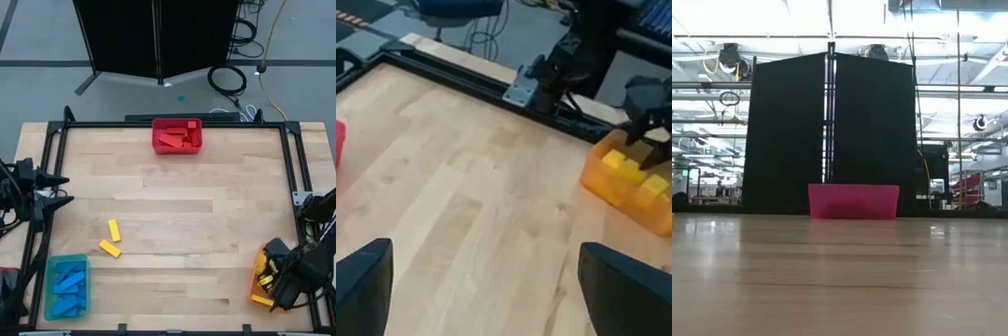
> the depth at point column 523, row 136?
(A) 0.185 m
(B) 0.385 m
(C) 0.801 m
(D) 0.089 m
(C)
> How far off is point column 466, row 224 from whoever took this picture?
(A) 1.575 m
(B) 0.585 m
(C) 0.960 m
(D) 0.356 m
(B)
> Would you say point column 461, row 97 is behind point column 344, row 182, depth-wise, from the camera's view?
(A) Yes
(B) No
(A)
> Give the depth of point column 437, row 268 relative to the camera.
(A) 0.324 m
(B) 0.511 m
(B)
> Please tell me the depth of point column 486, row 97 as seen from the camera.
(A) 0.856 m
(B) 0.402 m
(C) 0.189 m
(A)
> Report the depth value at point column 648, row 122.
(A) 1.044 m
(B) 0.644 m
(B)
